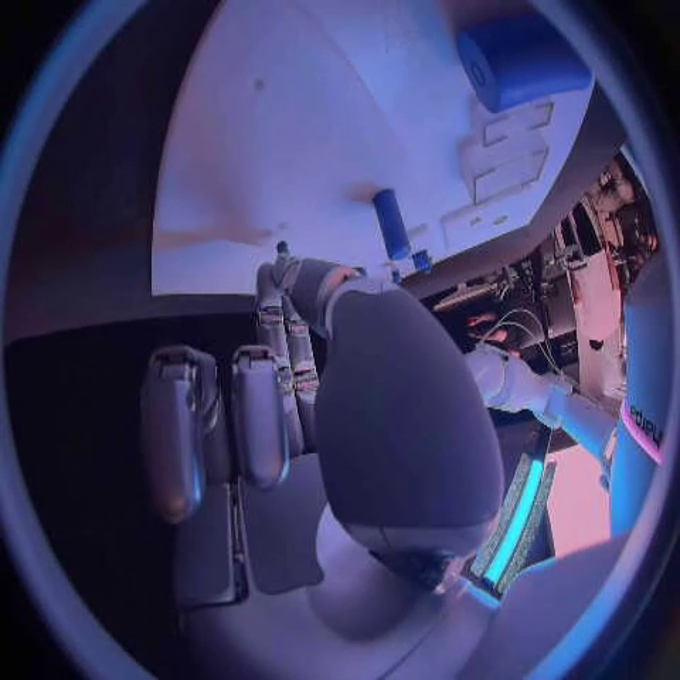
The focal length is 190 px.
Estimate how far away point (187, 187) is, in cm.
7.1
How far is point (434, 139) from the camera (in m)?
0.085
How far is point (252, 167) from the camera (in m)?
0.081
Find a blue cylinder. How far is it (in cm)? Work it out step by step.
Pixel: (395, 237)
Edges: (382, 190), (401, 258)
Apparent span = sqrt((401 - 382)^2 + (258 - 190)^2) = 71 px
True span ≈ 4.1 cm
Distance from the camera = focal length * true span / apparent span = 190 * 4.1 / 71 = 11.0 cm
